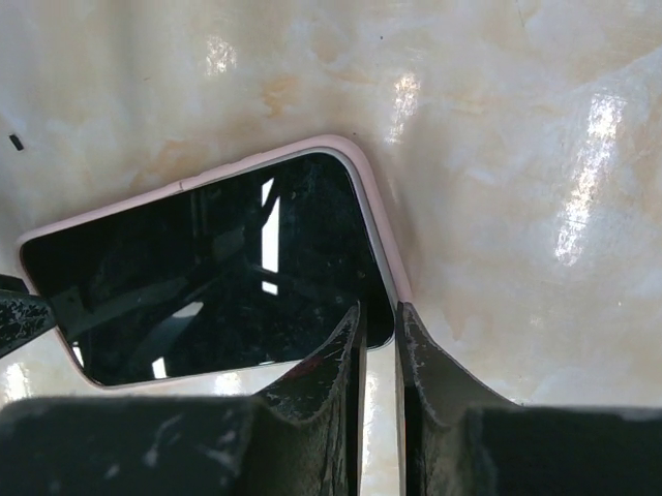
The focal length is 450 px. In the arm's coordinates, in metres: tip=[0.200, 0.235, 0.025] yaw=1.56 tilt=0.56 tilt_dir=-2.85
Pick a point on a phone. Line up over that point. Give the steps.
Phone: at (204, 278)
Going straight down, the gripper lands at: (391, 288)
Offset right in the picture ≈ -0.068 m
Offset up in the picture ≈ 0.004 m
Picture right, in the arm's axes = (cos(yaw), sin(yaw)) = (cos(1.56), sin(1.56)) = (0.011, 1.000)
Picture up, in the arm's axes = (-sin(yaw), cos(yaw)) = (-1.000, 0.011)
Move = offset right × picture right + offset up × picture up = -0.068 × (0.011, 1.000) + 0.004 × (-1.000, 0.011) = (-0.005, -0.068) m
New position = tip + move = (0.200, 0.235) + (-0.005, -0.068) = (0.195, 0.167) m
Distance to move = √((-0.005)² + (-0.068)²) = 0.068 m
Lined up before the move (within 0.02 m)? 0.068 ≥ 0.02, so no
